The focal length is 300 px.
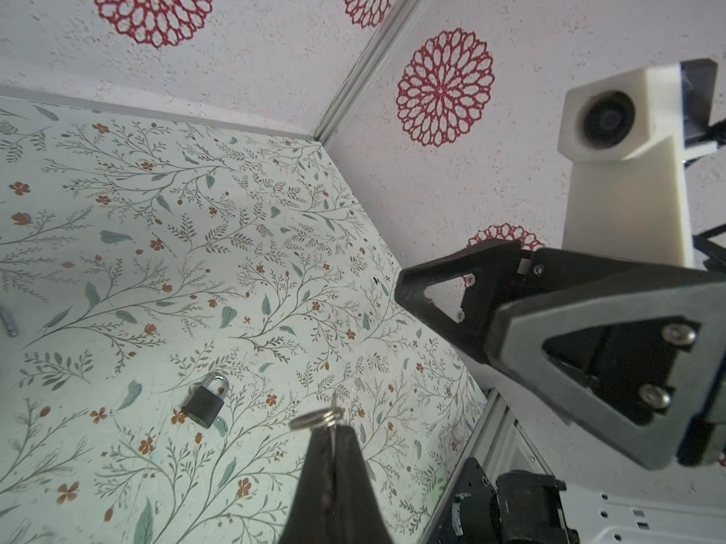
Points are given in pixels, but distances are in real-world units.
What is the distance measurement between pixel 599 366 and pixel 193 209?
480 mm

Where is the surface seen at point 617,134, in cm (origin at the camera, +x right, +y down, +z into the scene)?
(10.6, -5.4, 14.0)

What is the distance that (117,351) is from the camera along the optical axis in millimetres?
289

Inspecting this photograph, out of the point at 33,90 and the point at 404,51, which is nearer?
the point at 33,90

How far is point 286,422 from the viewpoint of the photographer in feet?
1.216

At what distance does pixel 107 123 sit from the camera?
0.412 metres

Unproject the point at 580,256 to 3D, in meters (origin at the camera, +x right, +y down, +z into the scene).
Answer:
(0.101, -0.007, 0.154)

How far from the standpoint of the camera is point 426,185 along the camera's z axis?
28.48 inches

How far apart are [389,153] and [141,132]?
518 mm

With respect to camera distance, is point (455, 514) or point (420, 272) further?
point (455, 514)

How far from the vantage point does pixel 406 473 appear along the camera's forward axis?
1.481 feet

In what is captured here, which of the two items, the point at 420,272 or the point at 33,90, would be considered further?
the point at 33,90

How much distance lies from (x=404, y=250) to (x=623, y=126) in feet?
2.134

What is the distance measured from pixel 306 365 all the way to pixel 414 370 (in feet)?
0.766

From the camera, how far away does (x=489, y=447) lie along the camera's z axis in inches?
23.94

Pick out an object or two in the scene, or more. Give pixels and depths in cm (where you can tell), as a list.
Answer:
- small black padlock (205, 404): 31.0 cm
- ring (316, 418)

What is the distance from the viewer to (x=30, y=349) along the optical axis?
246 mm

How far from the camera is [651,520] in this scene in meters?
0.349
